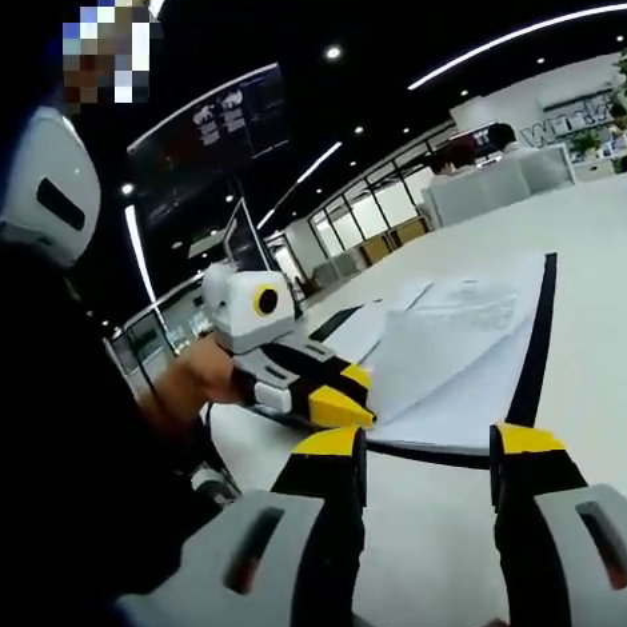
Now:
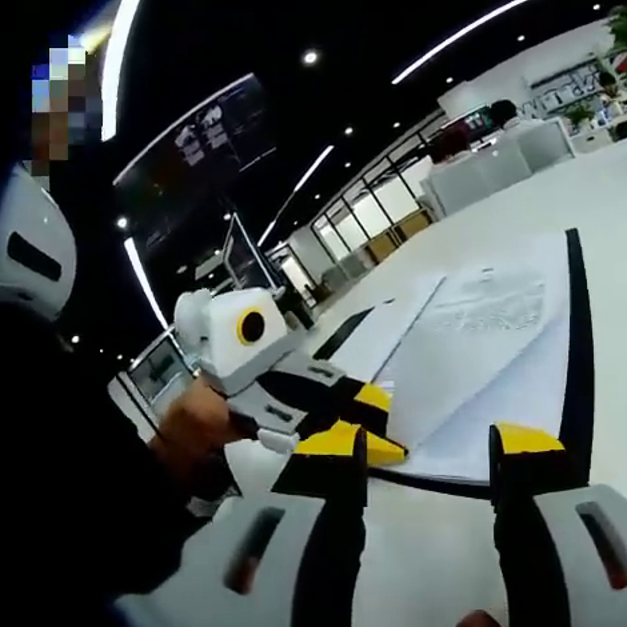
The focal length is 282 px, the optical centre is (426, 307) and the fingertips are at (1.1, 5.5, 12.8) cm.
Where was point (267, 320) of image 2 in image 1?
[280, 298]
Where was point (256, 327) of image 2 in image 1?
[270, 302]
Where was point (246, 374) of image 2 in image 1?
[253, 339]
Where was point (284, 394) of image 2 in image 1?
[282, 361]
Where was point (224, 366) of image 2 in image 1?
[238, 328]
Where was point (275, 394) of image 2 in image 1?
[274, 359]
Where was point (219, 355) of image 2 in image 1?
[235, 318]
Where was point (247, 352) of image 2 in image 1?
[259, 321]
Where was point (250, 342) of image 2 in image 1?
[263, 313]
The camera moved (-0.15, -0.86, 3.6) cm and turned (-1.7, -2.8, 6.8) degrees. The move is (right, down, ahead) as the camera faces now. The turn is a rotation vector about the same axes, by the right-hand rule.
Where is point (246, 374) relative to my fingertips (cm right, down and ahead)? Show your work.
Match in image 1: (253, 339)
Lens distortion: too large to triangulate
Depth: about 17.1 cm
Right of the camera: about -13.2 cm
Down from the camera: about 4.9 cm
Offset = (right, down, depth) - fingertips = (-13.2, 4.9, 17.1) - (1.1, 5.5, 12.8) = (-14.3, -0.6, 4.3) cm
If I closed now, would that point be between the fingertips? no
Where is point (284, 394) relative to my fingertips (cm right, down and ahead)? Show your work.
Match in image 1: (282, 361)
Lens distortion: too large to triangulate
Depth: about 17.8 cm
Right of the camera: about -10.3 cm
Down from the camera: about 6.3 cm
Offset = (right, down, depth) - fingertips = (-10.3, 6.3, 17.8) - (1.1, 5.5, 12.8) = (-11.4, 0.8, 5.0) cm
If I closed now, would that point be between the fingertips? no
